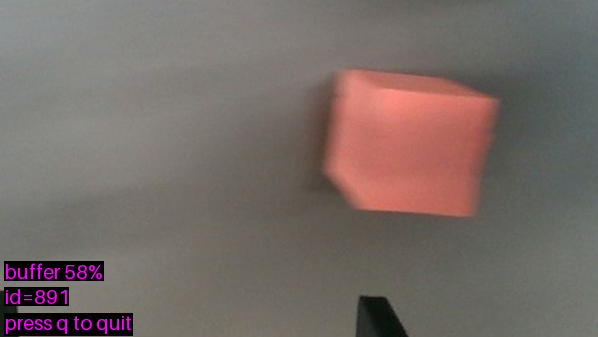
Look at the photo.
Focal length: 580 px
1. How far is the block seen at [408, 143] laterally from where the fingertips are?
Right by 10.0 centimeters.
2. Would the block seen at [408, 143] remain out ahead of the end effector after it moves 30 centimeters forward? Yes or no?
No.
